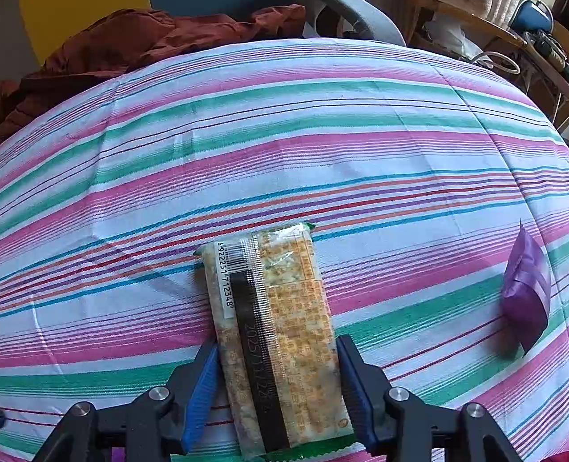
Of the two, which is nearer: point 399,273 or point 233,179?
point 399,273

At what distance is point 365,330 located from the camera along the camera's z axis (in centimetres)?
12.5

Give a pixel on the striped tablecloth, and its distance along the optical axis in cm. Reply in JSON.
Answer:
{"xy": [237, 171], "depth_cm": 16.5}

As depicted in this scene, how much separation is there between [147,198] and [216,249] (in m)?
0.071

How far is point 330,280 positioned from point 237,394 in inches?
2.81

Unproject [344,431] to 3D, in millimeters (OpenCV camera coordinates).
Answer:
(25, 78, 85)

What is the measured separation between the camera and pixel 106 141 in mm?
182

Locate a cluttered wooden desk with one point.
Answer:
(477,18)

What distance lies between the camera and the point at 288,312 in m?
0.108

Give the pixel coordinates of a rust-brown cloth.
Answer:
[127,47]

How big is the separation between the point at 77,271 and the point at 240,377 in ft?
0.409

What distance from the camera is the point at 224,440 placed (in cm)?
9.8

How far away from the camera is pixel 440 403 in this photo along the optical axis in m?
0.106

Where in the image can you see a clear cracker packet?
(277, 339)

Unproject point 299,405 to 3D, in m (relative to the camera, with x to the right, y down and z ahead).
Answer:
(0.006, 0.066, 0.089)

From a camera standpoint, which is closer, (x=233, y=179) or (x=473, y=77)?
(x=233, y=179)

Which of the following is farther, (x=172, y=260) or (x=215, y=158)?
(x=215, y=158)

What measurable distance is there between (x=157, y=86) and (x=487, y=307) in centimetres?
31.3

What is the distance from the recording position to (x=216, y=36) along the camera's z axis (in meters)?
0.300

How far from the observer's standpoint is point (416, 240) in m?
0.148

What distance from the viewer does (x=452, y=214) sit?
15.7 centimetres
